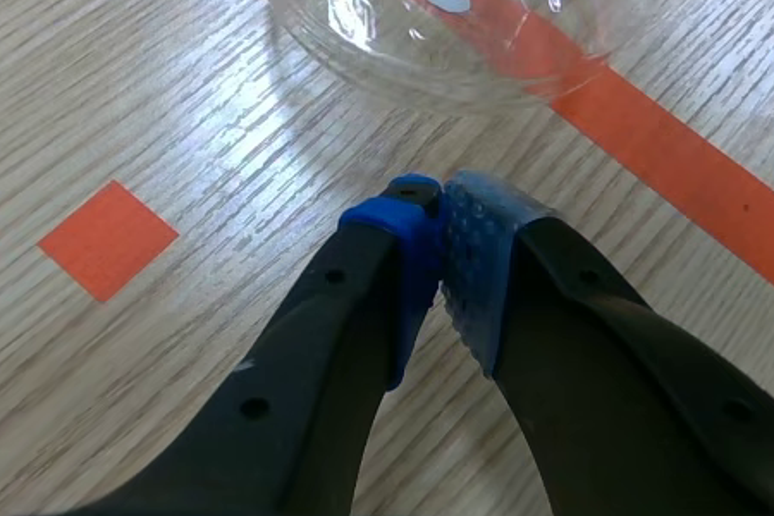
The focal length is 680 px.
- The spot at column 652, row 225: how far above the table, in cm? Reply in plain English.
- Measured up from the table, the spot at column 652, row 225 is at 0.0 cm.
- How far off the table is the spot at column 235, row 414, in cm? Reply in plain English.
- Measured up from the table, the spot at column 235, row 414 is at 6.3 cm.
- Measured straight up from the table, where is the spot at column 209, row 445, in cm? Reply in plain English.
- Measured up from the table, the spot at column 209, row 445 is at 6.6 cm.
